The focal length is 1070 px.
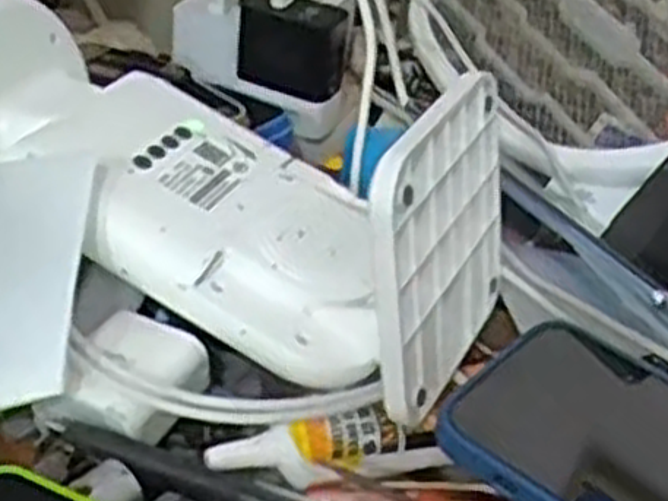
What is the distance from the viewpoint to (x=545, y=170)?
504 millimetres

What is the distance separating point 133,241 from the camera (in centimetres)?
36.4

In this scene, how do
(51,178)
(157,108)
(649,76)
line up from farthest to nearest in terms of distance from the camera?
(649,76) > (157,108) > (51,178)

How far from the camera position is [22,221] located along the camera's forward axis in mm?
361

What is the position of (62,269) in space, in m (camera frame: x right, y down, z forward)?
(-0.088, 0.006, 0.348)

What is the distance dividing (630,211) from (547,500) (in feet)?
0.632

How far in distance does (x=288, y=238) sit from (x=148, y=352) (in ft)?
0.206

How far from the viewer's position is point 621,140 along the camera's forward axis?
512 millimetres

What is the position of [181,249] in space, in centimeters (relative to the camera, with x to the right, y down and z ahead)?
(-5.2, 0.0, 36.3)

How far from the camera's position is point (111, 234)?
1.197 ft

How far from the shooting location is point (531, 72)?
1.811ft

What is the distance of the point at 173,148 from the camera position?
1.307ft

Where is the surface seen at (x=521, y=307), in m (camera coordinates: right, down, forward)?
(0.073, 0.022, 0.421)

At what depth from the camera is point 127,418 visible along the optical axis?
340mm

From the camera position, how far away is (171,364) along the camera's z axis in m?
0.364

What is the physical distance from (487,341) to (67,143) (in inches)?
6.91

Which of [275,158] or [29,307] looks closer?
[29,307]

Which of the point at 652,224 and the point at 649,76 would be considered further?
the point at 649,76

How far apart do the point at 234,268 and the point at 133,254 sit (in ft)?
0.113

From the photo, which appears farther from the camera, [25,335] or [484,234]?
[484,234]

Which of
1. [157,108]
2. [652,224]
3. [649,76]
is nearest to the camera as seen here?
[157,108]

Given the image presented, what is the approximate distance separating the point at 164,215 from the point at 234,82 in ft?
0.645

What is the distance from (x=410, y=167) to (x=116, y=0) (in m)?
0.423
